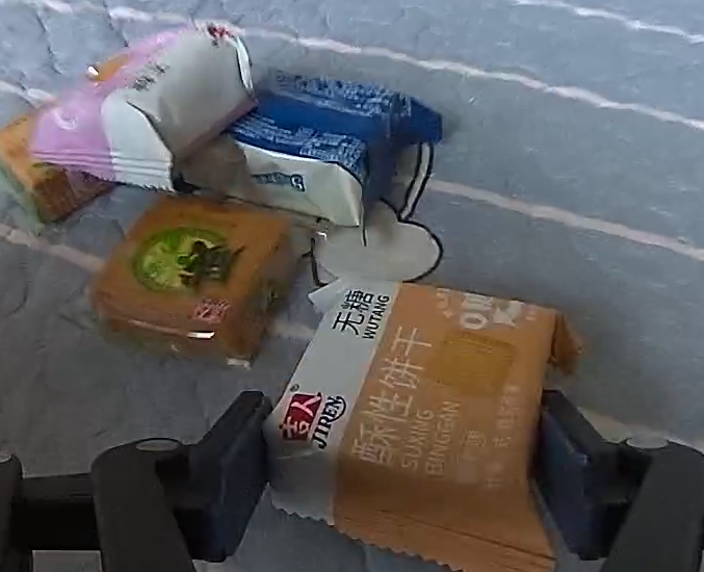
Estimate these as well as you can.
Would the spot at (x=672, y=544) be farther from the viewpoint than the spot at (x=530, y=534)? Return a boolean.
false
For this image, determine the depth of the spot at (x=160, y=322).
191 millimetres
What's the straight distance from the spot at (x=559, y=20) over to the spot at (x=592, y=109)?
69 millimetres
does the camera sit more than 460 millimetres from the spot at (x=559, y=20)
Return a boolean.
false
Camera-to-spot at (x=659, y=79) range?
278 millimetres
How far is the spot at (x=659, y=79) away from the spot at (x=160, y=322)?
210 millimetres
So how far away from us is the spot at (x=592, y=109) in this picture?
266 millimetres
